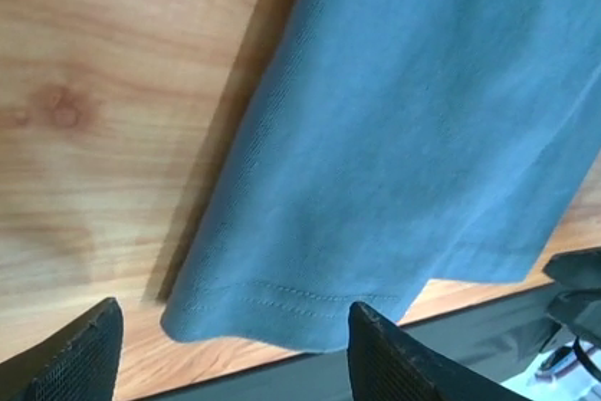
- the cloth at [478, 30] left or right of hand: Right.
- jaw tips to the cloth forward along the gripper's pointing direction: 0.063 m.
